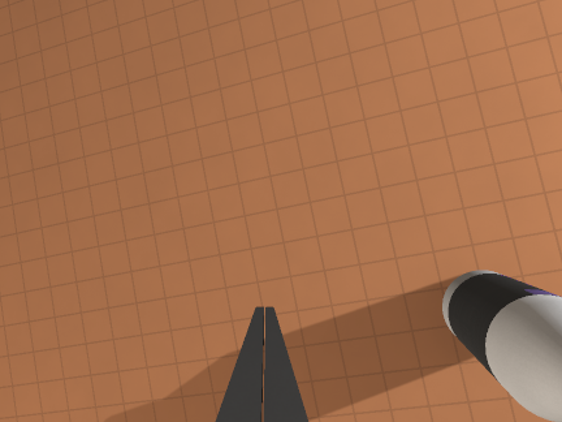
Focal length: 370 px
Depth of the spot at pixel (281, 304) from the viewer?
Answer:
29.9 cm
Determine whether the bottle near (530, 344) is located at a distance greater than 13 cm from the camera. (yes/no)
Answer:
Yes
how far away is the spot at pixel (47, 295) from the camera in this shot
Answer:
33.2 cm
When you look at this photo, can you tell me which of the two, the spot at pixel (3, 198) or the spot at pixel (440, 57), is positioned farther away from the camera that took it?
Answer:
The spot at pixel (3, 198)
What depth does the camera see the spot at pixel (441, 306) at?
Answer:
28.1 cm
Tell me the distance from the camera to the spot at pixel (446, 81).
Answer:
28.0 cm
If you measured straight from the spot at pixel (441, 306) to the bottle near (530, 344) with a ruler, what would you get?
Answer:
10.9 cm
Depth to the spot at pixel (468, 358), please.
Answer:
27.8 cm
